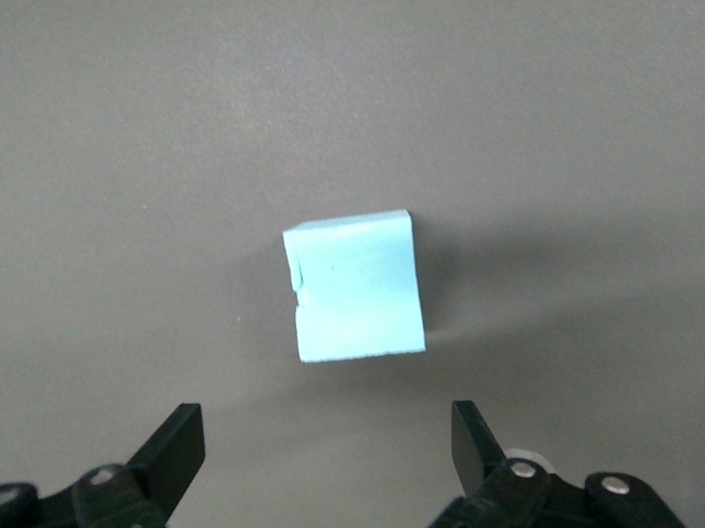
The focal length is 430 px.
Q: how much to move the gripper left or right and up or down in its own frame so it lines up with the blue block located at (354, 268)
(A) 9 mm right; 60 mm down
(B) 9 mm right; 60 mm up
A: (B)
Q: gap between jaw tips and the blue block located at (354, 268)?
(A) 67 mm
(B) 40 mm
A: (A)
